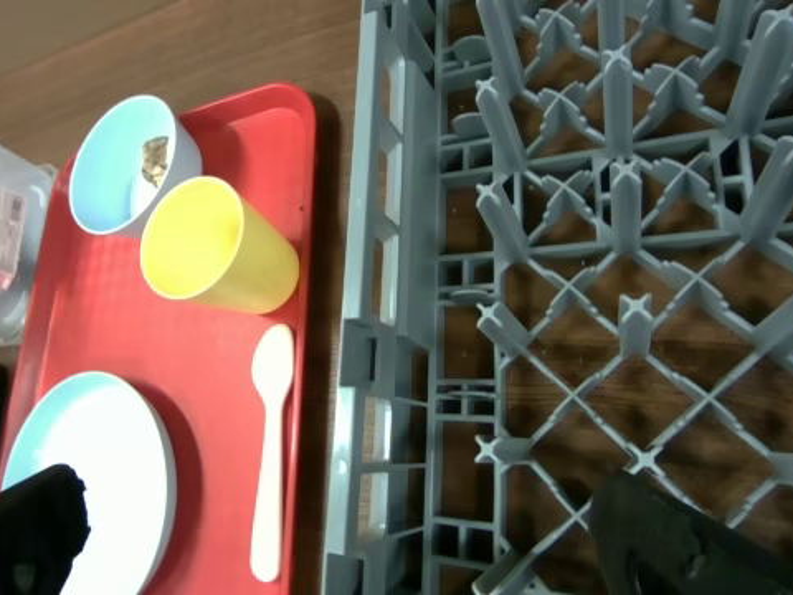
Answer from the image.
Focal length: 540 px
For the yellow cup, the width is 95 mm.
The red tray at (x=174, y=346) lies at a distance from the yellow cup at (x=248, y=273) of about 132 mm.
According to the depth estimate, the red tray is 410 mm from the camera.
